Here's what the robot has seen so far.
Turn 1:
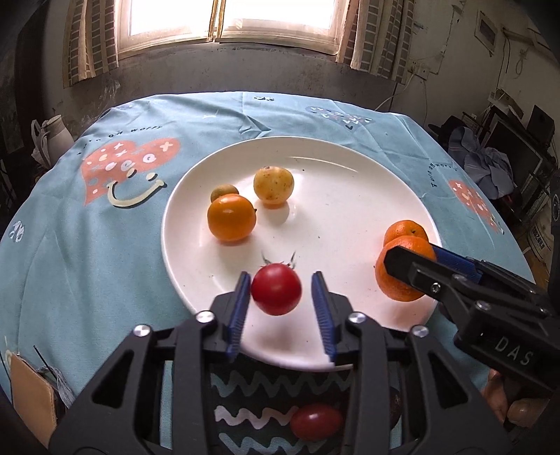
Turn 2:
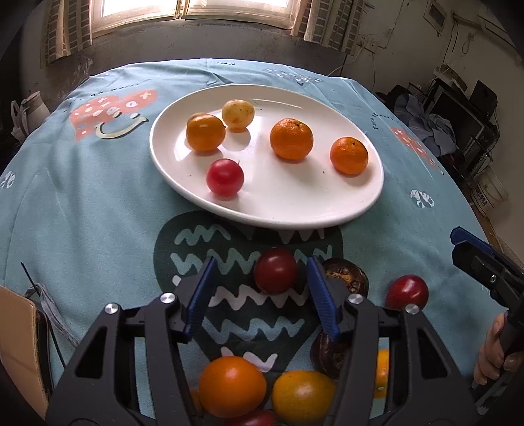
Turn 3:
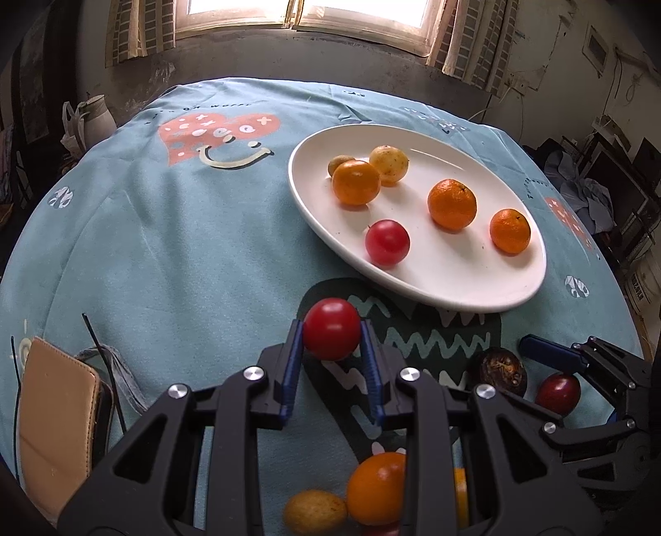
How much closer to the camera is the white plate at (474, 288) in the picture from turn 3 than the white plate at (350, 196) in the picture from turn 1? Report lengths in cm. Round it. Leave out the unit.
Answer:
6
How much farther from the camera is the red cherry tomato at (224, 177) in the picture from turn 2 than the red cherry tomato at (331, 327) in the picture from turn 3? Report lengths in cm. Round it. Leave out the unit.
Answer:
4
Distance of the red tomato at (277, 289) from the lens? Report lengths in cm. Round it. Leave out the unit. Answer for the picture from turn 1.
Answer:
11
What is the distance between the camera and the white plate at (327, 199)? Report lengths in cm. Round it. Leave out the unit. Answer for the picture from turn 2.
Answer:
18
